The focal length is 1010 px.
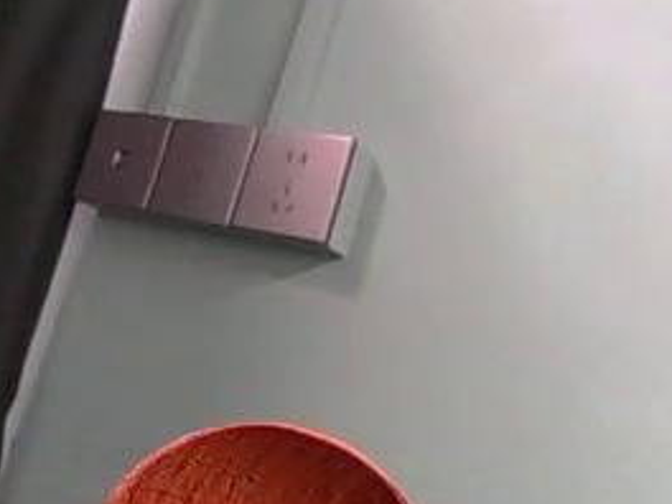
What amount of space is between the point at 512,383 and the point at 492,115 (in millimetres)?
195

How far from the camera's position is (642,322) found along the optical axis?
68.1 cm

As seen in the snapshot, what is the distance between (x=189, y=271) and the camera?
834 mm

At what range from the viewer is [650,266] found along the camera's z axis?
2.254 feet

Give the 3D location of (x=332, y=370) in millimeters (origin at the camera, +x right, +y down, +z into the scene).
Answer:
(-5, 87, 759)

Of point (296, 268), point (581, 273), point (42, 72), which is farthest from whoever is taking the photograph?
point (42, 72)

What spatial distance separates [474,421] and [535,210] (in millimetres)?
152

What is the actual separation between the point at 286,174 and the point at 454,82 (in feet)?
0.48

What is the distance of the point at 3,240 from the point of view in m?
0.84

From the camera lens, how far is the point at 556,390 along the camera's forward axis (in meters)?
0.69

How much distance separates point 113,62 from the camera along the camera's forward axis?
35.26 inches

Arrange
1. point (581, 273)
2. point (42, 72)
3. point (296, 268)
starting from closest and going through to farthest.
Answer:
1. point (581, 273)
2. point (296, 268)
3. point (42, 72)

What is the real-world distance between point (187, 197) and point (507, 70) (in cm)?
26.5

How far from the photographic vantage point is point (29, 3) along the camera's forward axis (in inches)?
33.37

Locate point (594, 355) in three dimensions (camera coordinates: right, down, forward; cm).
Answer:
(16.4, 6.6, 68.7)

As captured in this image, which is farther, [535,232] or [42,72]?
[42,72]

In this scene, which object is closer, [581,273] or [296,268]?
[581,273]

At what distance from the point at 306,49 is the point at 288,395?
0.29 m

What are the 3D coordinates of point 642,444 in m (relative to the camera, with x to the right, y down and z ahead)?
(0.186, 0.117, 0.662)

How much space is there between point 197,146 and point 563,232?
0.29 meters

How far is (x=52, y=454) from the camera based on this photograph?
2.768 feet

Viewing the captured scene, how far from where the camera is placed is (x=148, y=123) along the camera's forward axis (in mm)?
839

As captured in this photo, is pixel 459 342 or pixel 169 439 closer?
pixel 459 342
